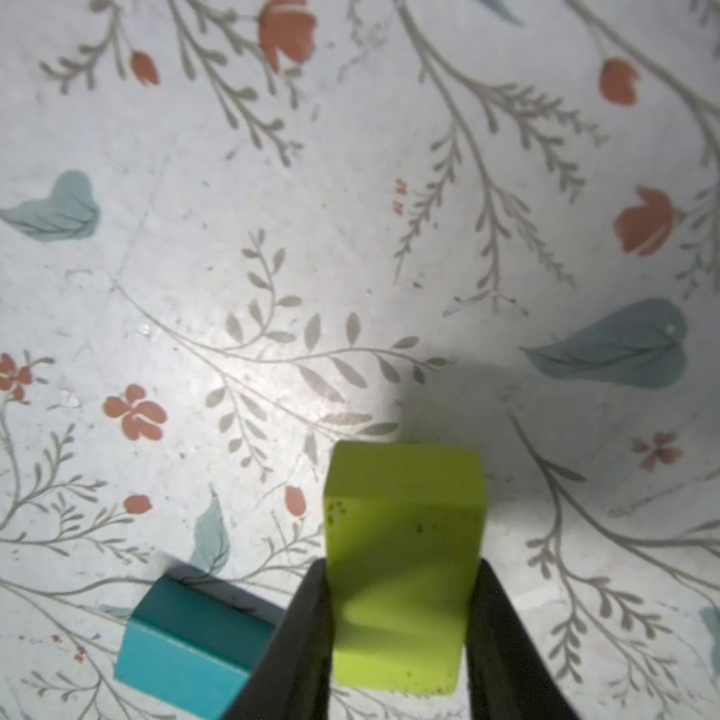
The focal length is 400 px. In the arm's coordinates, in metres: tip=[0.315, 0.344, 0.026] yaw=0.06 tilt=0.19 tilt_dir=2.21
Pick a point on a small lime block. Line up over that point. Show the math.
Small lime block: pixel (405, 512)
Spot straight below the gripper: (406, 583)
Gap right in the picture ≈ 0.001 m
Gap up in the picture ≈ 0.028 m
Picture right, in the arm's axes = (cos(yaw), sin(yaw)) = (cos(0.06), sin(0.06)) = (0.998, 0.060)
Picture up, in the arm's axes = (-sin(yaw), cos(yaw)) = (-0.060, 0.998)
Move = gap right * picture right + gap up * picture up = 0.001 * (0.998, 0.060) + 0.028 * (-0.060, 0.998) = (-0.001, 0.028) m
Target = tip + move = (0.315, 0.344) + (-0.001, 0.028) = (0.314, 0.372) m
Length of the move = sqrt((-0.001)^2 + 0.028^2) = 0.028 m
Lined up before moving (within 0.02 m)? 0.028 >= 0.02, so no
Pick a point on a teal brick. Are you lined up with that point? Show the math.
Teal brick: pixel (195, 636)
Spot straight below the gripper: (406, 583)
Gap right in the picture ≈ -0.063 m
Gap up in the picture ≈ -0.032 m
Picture right, in the arm's axes = (cos(yaw), sin(yaw)) = (cos(0.06), sin(0.06)) = (0.998, 0.060)
Picture up, in the arm's axes = (-sin(yaw), cos(yaw)) = (-0.060, 0.998)
Move = gap right * picture right + gap up * picture up = -0.063 * (0.998, 0.060) + (-0.032) * (-0.060, 0.998) = (-0.061, -0.036) m
Target = tip + move = (0.315, 0.344) + (-0.061, -0.036) = (0.254, 0.308) m
Length of the move = sqrt((-0.061)^2 + (-0.036)^2) = 0.071 m
Lined up (within 0.02 m)? 0.071 >= 0.02, so no
